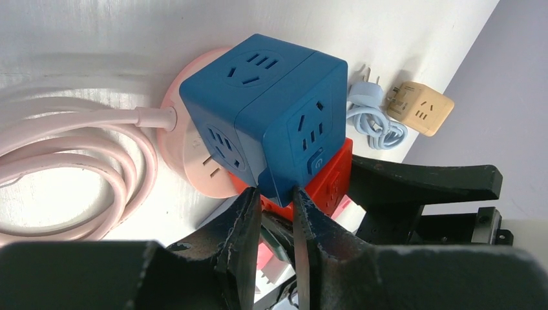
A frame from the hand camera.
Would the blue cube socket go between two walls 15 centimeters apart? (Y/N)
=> Y
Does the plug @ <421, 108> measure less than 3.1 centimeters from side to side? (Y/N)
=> N
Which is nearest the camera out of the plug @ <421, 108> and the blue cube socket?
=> blue cube socket
